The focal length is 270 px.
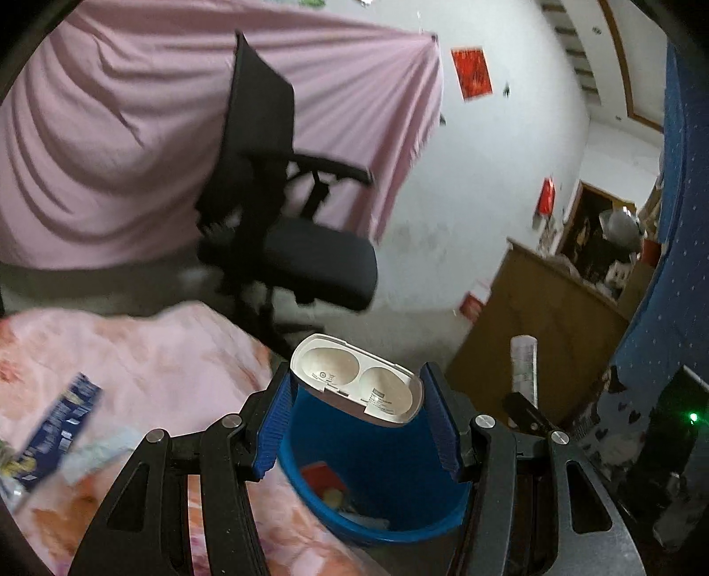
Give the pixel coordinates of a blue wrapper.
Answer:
[62,426]

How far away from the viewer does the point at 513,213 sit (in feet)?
6.462

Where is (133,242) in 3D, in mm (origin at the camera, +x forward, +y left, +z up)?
(678, 751, 193)

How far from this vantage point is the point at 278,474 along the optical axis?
0.536ft

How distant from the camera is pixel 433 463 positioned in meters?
0.336

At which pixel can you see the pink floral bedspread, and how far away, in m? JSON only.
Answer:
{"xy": [146, 355], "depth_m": 0.186}

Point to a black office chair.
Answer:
(284, 213)

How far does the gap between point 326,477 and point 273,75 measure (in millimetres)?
993

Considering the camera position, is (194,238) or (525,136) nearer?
(194,238)

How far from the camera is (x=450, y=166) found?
1343 millimetres

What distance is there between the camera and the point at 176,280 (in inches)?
35.01

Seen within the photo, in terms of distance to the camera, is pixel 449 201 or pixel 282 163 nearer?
pixel 282 163

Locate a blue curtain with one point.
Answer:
(678, 222)

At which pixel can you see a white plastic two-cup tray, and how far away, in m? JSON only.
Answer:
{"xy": [355, 381], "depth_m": 0.109}

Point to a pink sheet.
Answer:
(111,155)

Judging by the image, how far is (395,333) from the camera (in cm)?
152.0

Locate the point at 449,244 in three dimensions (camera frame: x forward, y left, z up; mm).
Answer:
(1699, -623, 361)

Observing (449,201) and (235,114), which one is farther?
(449,201)

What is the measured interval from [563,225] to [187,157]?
4142 mm

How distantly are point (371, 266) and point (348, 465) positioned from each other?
19.09 inches

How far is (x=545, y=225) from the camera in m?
2.524

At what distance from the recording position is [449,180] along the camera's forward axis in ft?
4.574

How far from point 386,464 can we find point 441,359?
1.139 meters
